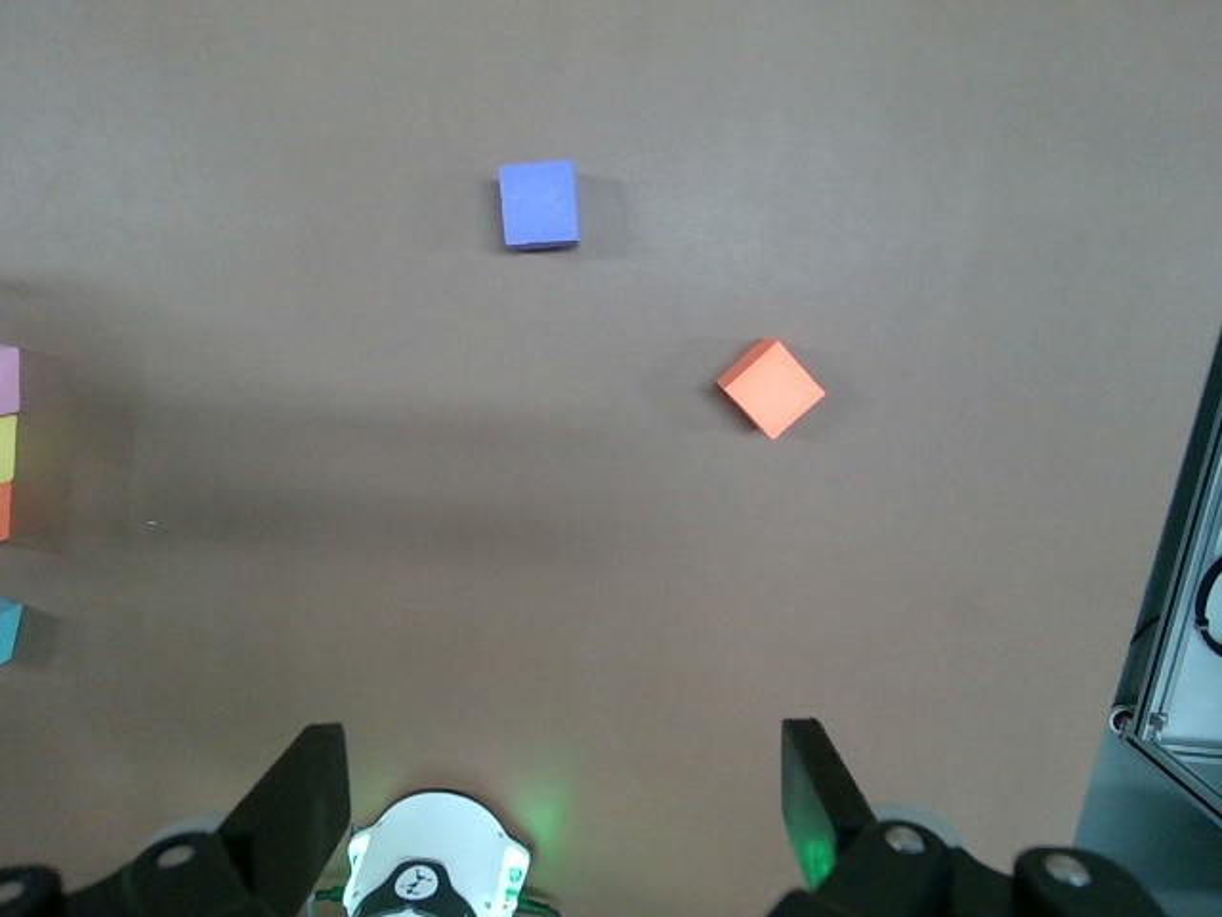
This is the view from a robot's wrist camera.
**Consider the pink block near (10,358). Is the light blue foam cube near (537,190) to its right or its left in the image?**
right

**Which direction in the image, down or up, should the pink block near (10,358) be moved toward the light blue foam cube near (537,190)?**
up

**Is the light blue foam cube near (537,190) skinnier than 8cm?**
yes

